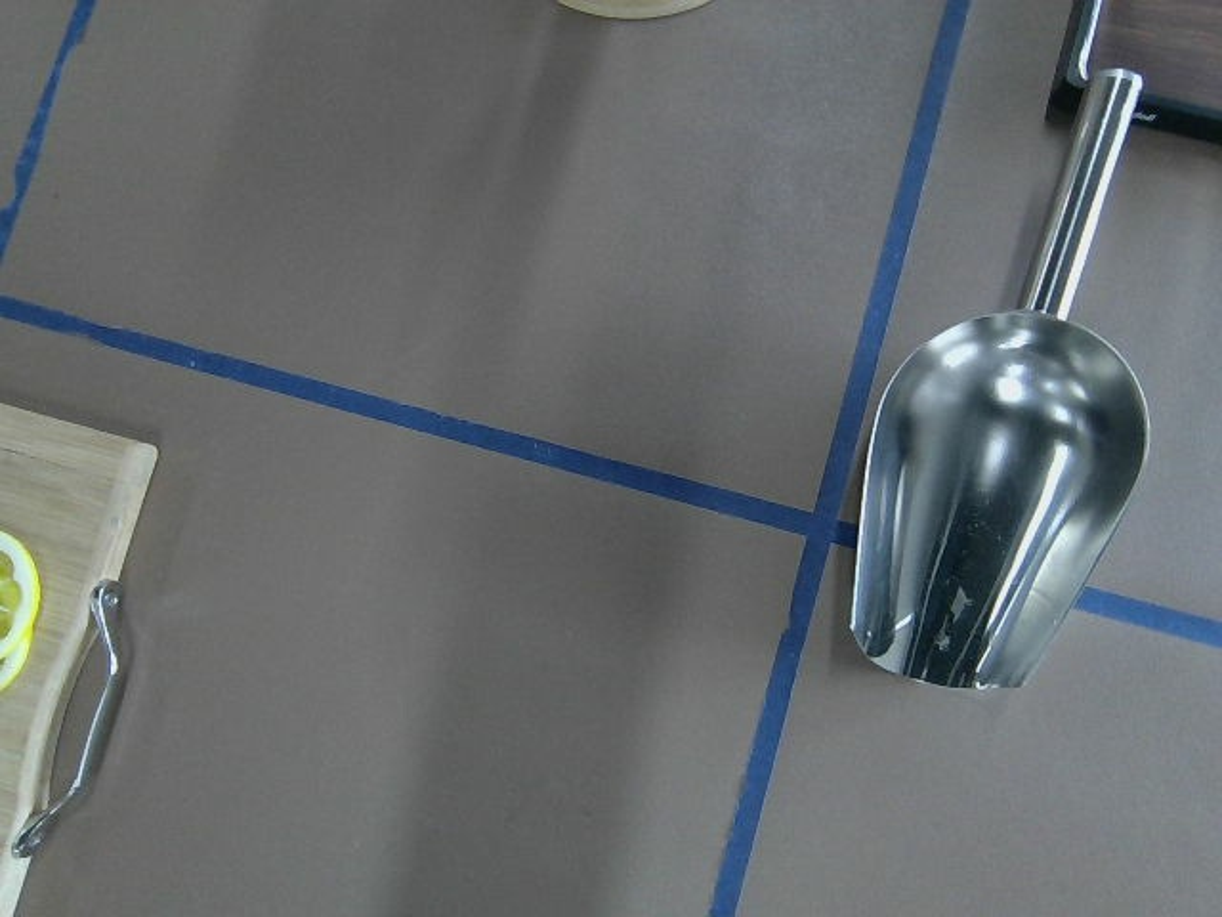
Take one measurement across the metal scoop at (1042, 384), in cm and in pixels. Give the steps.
True size ≈ 8.1 cm
Edges: (935, 339), (1145, 428)
Size in pixels = √((1145 - 935)² + (428 - 339)²) = 228 px
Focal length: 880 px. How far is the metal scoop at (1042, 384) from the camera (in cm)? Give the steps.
Distance = focal length × true size / size in pixels = 880 × 8.1 / 228 = 31.3 cm
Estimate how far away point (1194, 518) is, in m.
0.35
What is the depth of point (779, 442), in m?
0.37
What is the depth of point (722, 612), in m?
0.37
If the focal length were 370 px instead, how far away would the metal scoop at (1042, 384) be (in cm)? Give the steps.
Distance = focal length × true size / size in pixels = 370 × 8.1 / 228 = 13.1 cm
